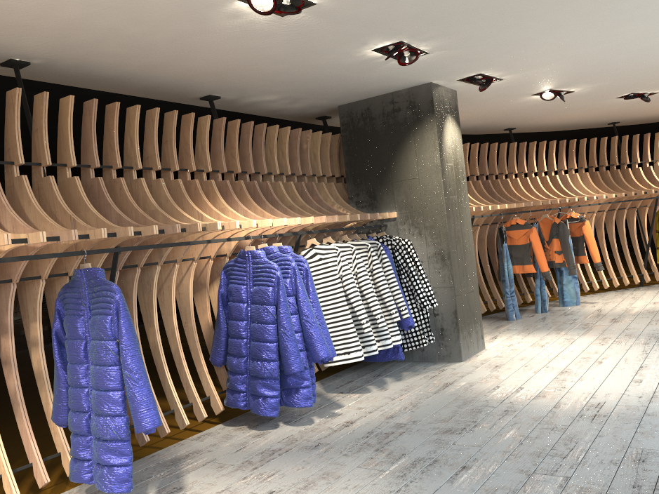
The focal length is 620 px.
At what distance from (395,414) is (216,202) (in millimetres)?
2267

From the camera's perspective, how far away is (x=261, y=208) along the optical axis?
551 cm

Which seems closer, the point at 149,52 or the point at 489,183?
the point at 149,52

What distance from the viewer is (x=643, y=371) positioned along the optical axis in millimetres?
5004

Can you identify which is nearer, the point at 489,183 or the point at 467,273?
the point at 467,273

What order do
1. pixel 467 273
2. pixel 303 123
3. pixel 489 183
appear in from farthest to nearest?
pixel 489 183 > pixel 303 123 > pixel 467 273

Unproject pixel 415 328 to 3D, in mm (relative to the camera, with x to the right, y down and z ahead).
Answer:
(822, 784, 5967)

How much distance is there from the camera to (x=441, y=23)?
4370 millimetres

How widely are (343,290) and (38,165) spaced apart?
247cm

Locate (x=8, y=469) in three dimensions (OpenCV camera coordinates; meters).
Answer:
(-1.84, 1.27, 3.61)

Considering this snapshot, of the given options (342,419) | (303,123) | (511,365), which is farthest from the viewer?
(303,123)

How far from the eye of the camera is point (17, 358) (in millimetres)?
10327

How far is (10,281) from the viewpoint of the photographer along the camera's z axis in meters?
3.74

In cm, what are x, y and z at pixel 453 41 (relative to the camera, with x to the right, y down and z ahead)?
(96, -161, 482)

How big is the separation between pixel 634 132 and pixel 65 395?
12.9 metres

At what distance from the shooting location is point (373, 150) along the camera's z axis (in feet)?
21.4

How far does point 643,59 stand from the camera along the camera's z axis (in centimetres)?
613

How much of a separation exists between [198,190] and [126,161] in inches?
24.4

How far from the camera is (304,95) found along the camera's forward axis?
6.07 m

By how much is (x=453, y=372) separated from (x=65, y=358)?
11.1ft

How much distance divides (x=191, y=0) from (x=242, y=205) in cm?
213

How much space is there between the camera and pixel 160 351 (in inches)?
186
